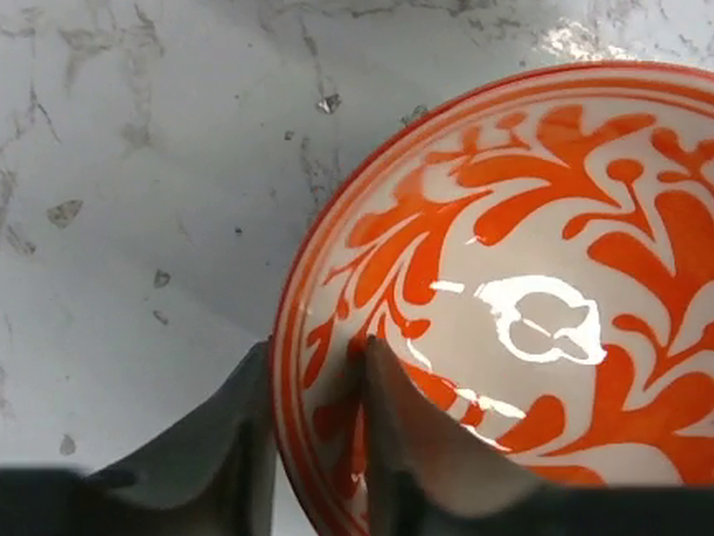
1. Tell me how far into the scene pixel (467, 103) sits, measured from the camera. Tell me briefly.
From where the picture was taken, pixel (467, 103) is about 120 mm away.
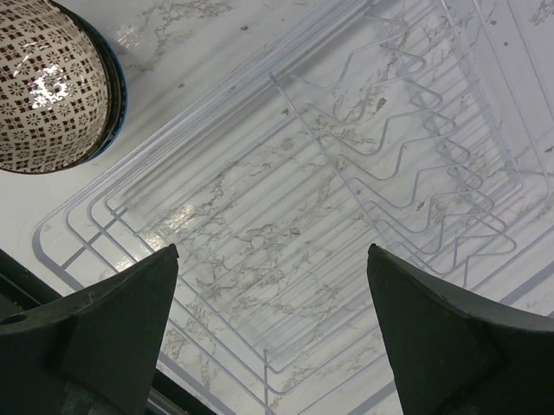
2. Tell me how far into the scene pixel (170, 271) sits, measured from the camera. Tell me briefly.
From where the picture was taken, pixel (170, 271) is about 141 mm away.
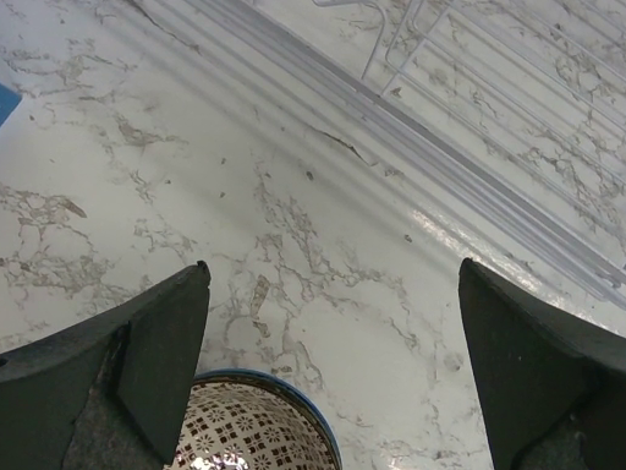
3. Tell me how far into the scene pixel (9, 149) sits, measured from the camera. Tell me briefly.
From where the picture was taken, pixel (9, 149) is about 327 mm away.
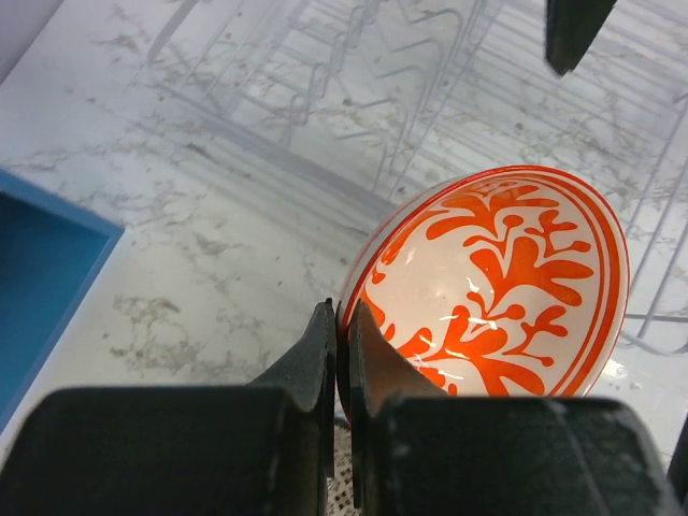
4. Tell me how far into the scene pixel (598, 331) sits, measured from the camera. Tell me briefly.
From where the picture was taken, pixel (598, 331) is about 166 mm away.
